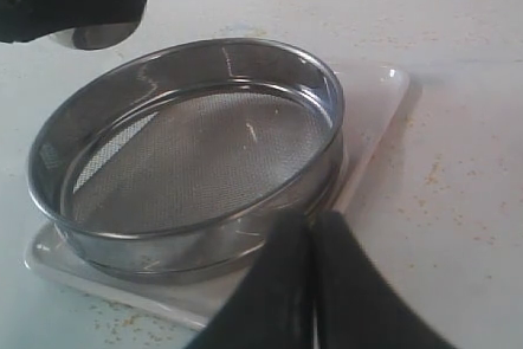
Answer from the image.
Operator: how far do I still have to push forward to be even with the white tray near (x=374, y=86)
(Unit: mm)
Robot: 341
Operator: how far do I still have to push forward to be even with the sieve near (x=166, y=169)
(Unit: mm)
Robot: 280
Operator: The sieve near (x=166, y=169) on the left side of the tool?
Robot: Yep.
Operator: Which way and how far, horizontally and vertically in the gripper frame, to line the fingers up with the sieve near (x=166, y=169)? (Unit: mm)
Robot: left: 96, then down: 121
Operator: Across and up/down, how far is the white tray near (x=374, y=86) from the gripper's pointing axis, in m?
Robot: right: 0.062, then down: 0.079
